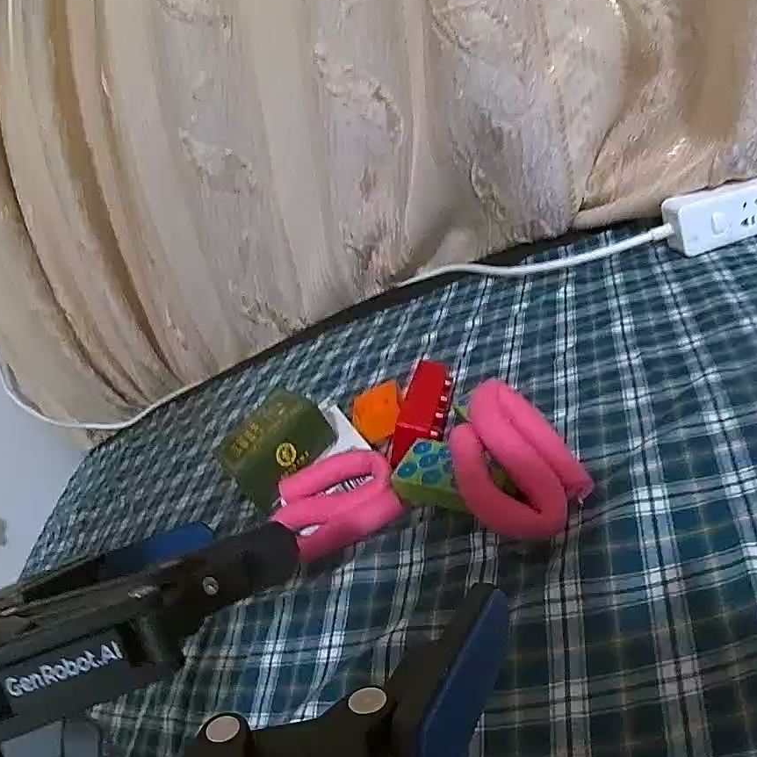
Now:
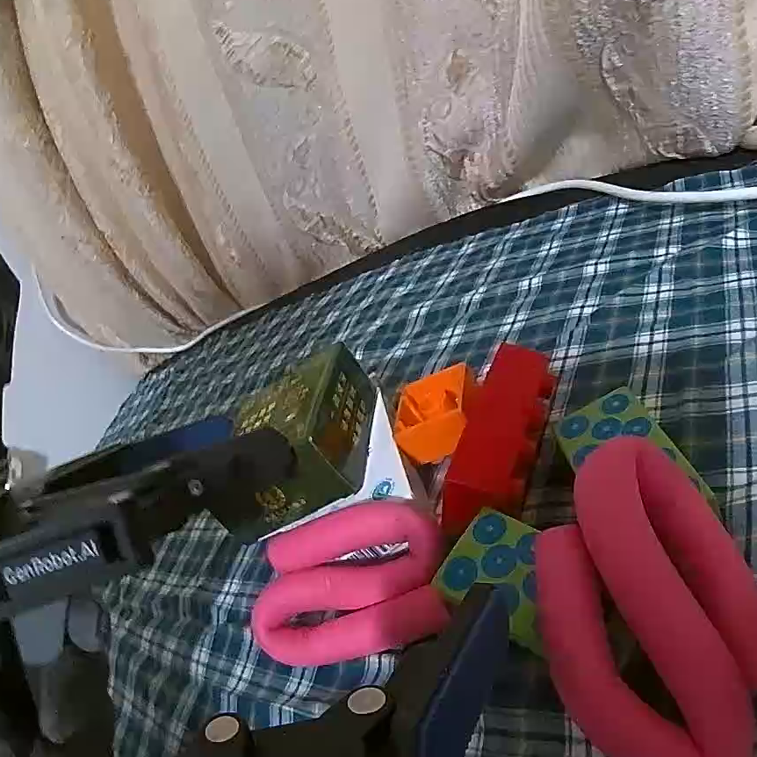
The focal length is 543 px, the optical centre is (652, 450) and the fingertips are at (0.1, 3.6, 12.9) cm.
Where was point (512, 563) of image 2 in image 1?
[437, 460]
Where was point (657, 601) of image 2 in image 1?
[514, 452]
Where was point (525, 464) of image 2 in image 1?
[439, 422]
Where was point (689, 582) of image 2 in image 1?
[531, 443]
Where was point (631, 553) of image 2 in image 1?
[500, 433]
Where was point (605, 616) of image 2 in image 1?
[489, 465]
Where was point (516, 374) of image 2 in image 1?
[428, 376]
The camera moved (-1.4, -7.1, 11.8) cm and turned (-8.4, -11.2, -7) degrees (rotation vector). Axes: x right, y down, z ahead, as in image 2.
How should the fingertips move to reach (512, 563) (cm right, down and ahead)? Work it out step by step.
Same point in image 1: (437, 460)
Lens distortion: small
Without the rotation = (437, 460) rotated by (8.4, 11.2, 7) degrees = (556, 363)
Shift in y = 363 - 563 = -200 px
Pixels from centre = 363 - 450 = -87 px
Depth = (focal length · move down - pixels from centre · move ahead) / shift = (543 · (-7.1) - (-87) · 11.8) / (-200) = (-3855.3 - (-1026.6)) / (-200) = -2828.7 / (-200) = 14.1 cm
Right of the camera ≈ -3.8 cm
Down from the camera ≈ 3.1 cm
Offset = (right, down, depth) - fingertips = (-3.8, 3.1, 14.1) - (0.1, 3.6, 12.9) = (-3.9, -0.5, 1.2) cm
Between the fingers? maybe
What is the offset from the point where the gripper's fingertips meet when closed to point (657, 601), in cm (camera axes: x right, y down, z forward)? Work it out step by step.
Same point in image 1: (514, 452)
Lens distortion: small
Without the rotation = (514, 452) rotated by (8.4, 11.2, 7) degrees = (628, 363)
Shift in y = 363 - 601 = -238 px
Pixels from centre = 363 - 450 = -87 px
Depth = (focal length · move down - pixels from centre · move ahead) / shift = (543 · (-7.1) - (-87) · 11.8) / (-238) = (-3855.3 - (-1026.6)) / (-238) = -2828.7 / (-238) = 11.9 cm
Right of the camera = (x - centre x) · depth / focal length = (657 - 652) · 11.9 / 543 = 0.1 cm
Down from the camera = (y - centre y) · depth / focal length = (601 - 450) · 11.9 / 543 = 3.3 cm
Offset = (right, down, depth) - fingertips = (0.1, 3.3, 11.9) - (0.1, 3.6, 12.9) = (0.0, -0.3, -1.0) cm
Between the fingers? yes
